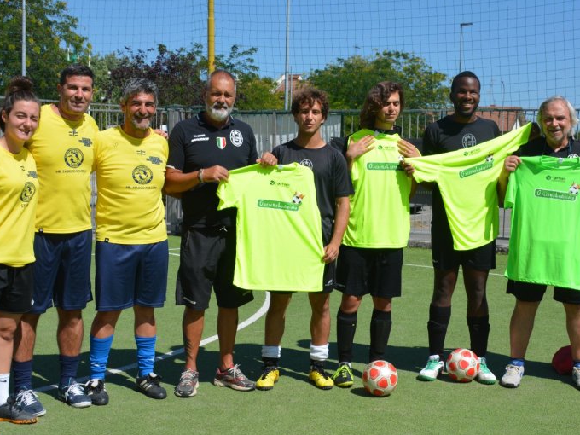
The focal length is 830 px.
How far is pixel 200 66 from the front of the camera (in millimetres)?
28562

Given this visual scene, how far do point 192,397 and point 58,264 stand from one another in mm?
1313

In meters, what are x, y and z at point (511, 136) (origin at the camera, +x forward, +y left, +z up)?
(6.26, -1.69, 0.62)

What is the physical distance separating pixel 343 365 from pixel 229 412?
1.09 meters

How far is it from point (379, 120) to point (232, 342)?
77.7 inches

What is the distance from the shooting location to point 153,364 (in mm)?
6261

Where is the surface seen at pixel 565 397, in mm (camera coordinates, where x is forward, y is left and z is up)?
(5836, -1964, -1283)

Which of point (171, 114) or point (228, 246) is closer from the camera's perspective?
point (228, 246)

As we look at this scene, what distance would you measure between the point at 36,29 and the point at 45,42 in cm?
47

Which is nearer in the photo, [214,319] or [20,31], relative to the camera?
[214,319]

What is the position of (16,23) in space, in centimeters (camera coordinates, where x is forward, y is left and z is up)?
(2655, 856, 609)

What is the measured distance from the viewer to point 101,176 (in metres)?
5.59

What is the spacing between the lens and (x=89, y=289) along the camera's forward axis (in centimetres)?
572

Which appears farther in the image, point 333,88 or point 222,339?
point 333,88

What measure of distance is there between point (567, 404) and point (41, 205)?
3.76m

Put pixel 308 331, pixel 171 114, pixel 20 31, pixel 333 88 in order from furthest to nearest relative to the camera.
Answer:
pixel 333 88
pixel 20 31
pixel 171 114
pixel 308 331

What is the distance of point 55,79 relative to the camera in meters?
27.0

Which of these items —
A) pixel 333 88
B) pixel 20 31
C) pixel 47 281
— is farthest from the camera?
pixel 333 88

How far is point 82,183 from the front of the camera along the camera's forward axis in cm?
553

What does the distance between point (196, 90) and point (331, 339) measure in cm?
2135

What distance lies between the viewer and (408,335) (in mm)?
7908

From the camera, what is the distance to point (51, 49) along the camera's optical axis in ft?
89.6

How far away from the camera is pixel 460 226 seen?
20.1ft
